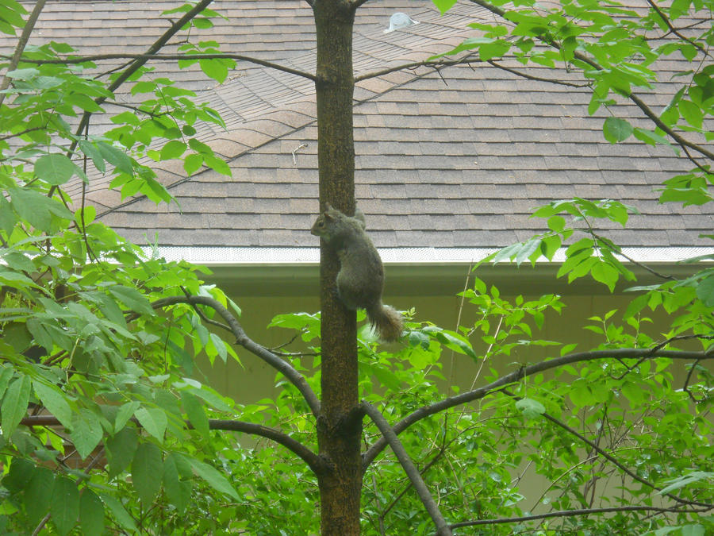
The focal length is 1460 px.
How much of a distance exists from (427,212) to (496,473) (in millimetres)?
3590

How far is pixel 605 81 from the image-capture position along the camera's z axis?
3988 mm

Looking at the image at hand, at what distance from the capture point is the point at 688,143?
437 centimetres

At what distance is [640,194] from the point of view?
9.73m

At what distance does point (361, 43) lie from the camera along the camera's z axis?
1319cm

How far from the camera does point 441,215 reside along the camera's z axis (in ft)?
30.2

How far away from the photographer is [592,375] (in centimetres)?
485

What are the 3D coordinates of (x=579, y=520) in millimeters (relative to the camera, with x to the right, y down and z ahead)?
(953, 1080, 6242)

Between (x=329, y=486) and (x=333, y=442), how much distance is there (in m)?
0.12

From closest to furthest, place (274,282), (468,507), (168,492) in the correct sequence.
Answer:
(168,492)
(468,507)
(274,282)

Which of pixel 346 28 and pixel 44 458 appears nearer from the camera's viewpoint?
pixel 44 458

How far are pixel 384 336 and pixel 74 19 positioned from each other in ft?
34.0

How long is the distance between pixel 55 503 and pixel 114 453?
0.14m

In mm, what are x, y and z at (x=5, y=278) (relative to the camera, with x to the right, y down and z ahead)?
(-617, 18, 2557)

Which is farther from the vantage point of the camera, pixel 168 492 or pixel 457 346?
pixel 457 346

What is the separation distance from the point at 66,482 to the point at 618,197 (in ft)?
24.0

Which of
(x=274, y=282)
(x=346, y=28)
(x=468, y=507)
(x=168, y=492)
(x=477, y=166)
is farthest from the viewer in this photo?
(x=477, y=166)

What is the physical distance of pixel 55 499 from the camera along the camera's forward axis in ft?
8.66

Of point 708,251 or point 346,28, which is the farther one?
point 708,251

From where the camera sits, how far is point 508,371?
9508 millimetres

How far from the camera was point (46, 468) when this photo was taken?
2.74m

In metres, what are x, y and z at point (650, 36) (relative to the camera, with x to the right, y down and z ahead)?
(2.61, -2.06, 12.97)

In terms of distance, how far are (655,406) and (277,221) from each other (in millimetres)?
3471
